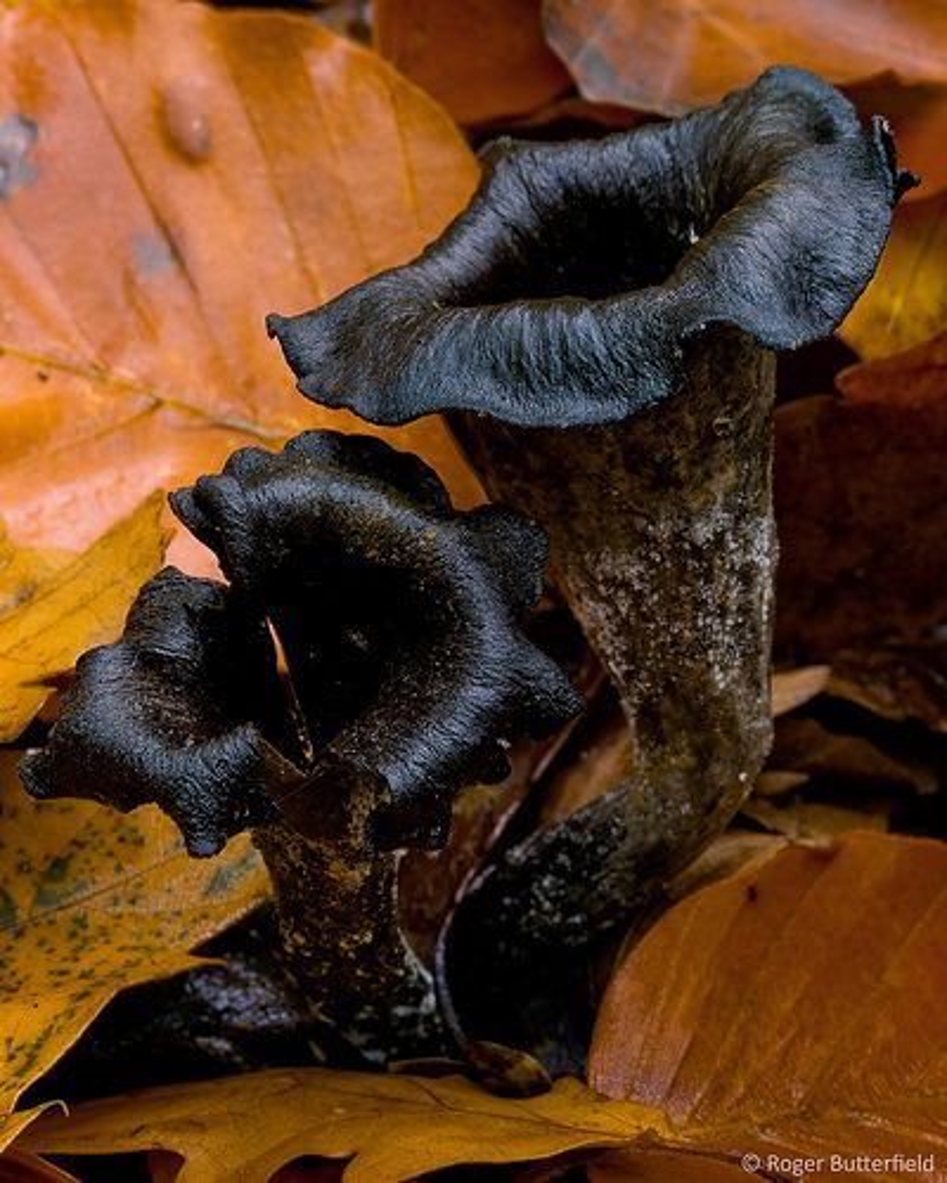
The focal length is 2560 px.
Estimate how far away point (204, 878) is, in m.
0.259
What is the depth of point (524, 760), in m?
0.286
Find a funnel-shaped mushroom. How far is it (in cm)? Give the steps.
Position in the image: (675, 445)
Edge pixels: (590, 935), (654, 126)
Size in pixels = sqrt((654 - 590)**2 + (935 - 126)**2) = 812 px
Real size ~ 7.8 cm
Distance from the camera = focal length * real size / size in pixels = 2560 * 7.8 / 812 = 24.6 cm
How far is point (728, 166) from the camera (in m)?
0.247
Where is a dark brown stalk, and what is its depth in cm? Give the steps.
Position in the image: (649, 632)
Edge pixels: (597, 935), (701, 339)
Size in pixels = sqrt((701 - 597)**2 + (935 - 339)**2) = 605 px
Real size ~ 6.0 cm
Distance from the camera = focal length * real size / size in pixels = 2560 * 6.0 / 605 = 25.4 cm
